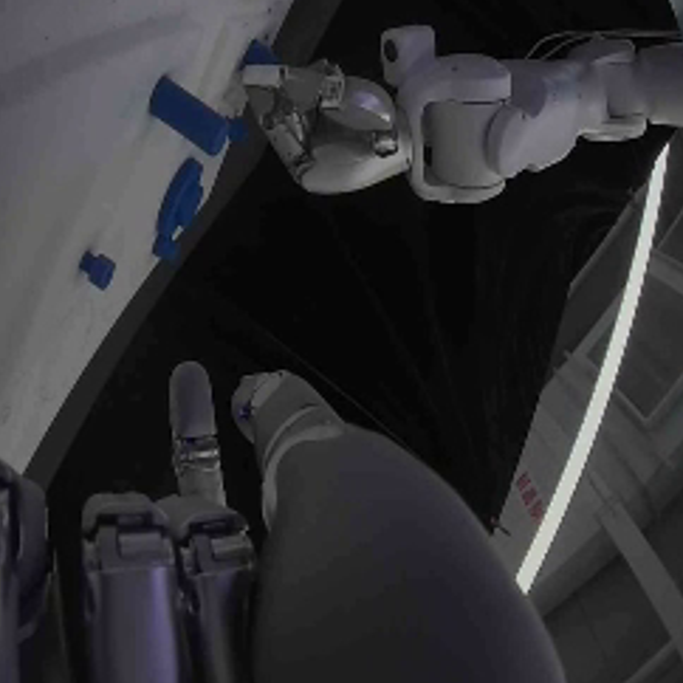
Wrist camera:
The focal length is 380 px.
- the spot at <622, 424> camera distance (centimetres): 200.8
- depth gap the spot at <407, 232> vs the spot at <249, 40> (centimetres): 64.5
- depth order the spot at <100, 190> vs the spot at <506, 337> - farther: spot at <506, 337>
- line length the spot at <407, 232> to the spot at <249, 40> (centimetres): 68.1
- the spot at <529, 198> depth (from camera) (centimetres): 104.7
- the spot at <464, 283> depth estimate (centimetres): 96.9
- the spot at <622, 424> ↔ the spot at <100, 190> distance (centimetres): 264.1
